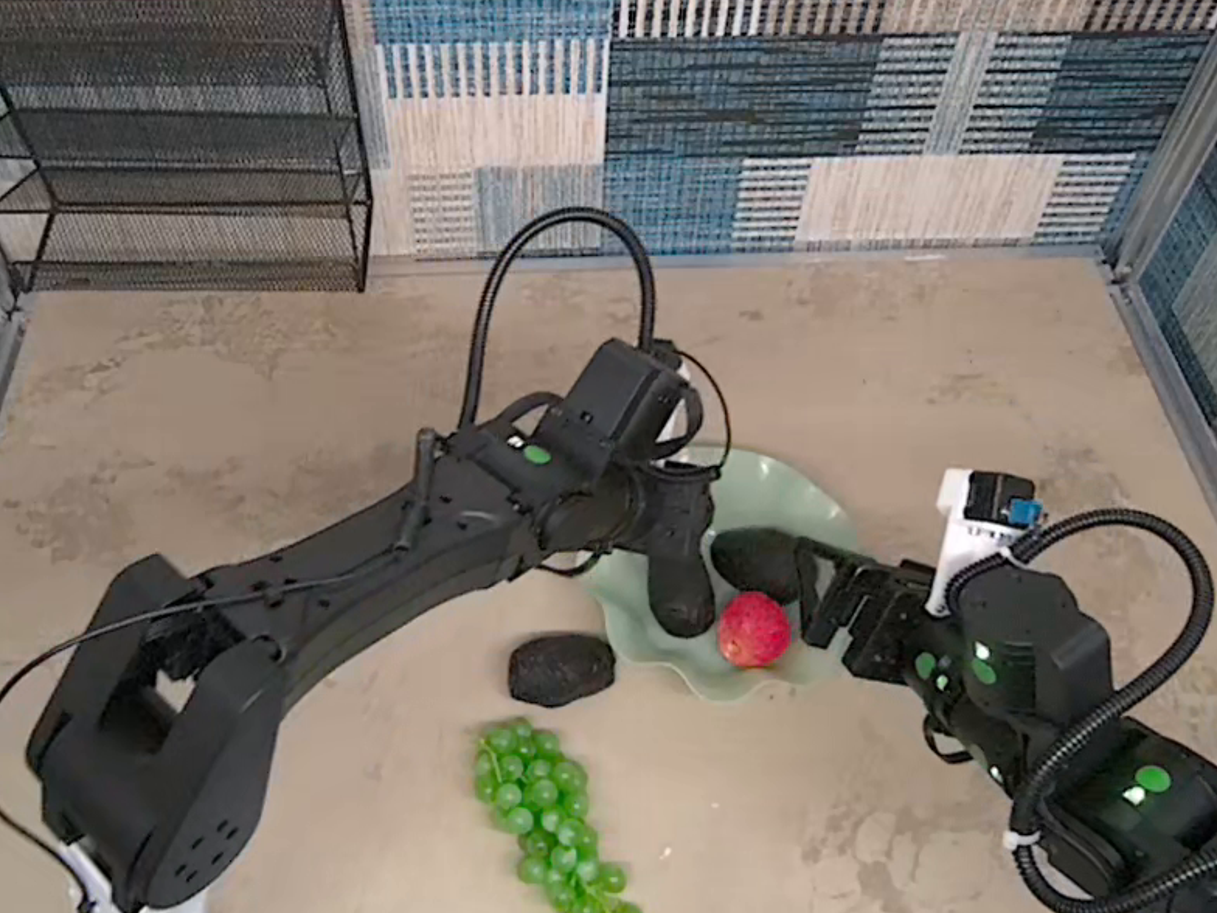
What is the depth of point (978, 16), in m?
1.063
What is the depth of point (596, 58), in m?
1.092
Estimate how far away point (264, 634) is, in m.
0.504
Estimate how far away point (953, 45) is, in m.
1.091
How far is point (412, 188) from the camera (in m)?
1.191
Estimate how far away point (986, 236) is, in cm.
126.3
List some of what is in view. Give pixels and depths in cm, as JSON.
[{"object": "green fake grape bunch", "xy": [531, 784], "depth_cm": 83.9}, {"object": "black wire mesh shelf rack", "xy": [126, 114], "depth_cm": 112.3}, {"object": "aluminium corner frame post", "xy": [1210, 109], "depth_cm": 111.0}]
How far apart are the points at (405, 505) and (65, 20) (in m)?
0.682
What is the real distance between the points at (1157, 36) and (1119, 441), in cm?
37.3
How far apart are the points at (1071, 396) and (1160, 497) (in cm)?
12.4
